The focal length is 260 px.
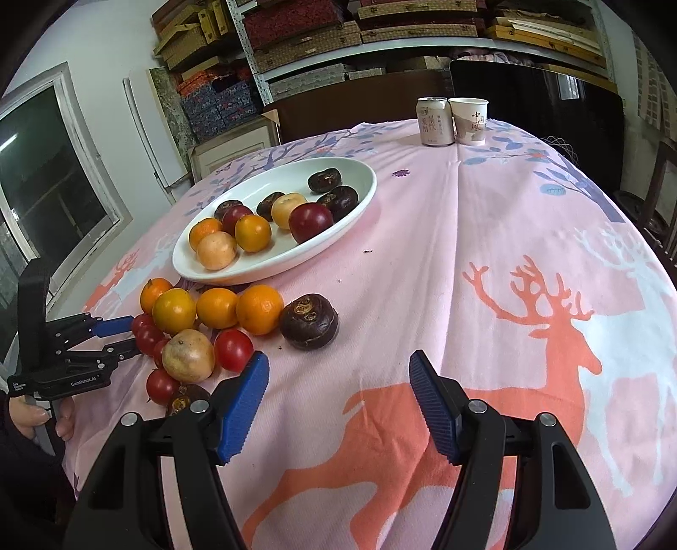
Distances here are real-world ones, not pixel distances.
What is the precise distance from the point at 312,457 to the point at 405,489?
0.167 ft

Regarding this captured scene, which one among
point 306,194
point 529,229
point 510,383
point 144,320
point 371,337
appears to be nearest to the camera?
point 510,383

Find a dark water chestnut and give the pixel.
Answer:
[309, 322]

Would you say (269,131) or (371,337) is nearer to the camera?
(371,337)

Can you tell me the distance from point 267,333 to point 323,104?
1.249 metres

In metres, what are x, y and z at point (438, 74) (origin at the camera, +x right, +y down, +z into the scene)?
(0.434, -0.949, 0.799)

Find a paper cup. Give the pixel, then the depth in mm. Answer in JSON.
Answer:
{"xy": [469, 121], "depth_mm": 336}

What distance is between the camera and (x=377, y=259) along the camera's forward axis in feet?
0.714

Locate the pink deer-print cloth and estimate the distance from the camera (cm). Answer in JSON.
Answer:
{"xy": [529, 339], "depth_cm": 12.7}

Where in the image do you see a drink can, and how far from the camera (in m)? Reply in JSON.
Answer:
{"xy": [433, 122], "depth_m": 0.364}

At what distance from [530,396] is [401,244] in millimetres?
160

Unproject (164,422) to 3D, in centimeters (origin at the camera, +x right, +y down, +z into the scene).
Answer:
(-6.1, 4.6, 6.6)

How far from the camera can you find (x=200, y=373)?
0.155 meters

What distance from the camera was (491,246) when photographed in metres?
0.186

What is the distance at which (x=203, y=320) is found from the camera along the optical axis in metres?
0.191

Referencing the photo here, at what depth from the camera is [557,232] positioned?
0.173 metres

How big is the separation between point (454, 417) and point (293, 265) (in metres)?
0.175

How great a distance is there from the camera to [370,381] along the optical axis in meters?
0.140

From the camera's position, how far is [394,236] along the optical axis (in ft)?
0.766

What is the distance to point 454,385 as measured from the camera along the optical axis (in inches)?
3.34

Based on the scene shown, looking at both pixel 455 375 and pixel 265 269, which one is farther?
pixel 265 269
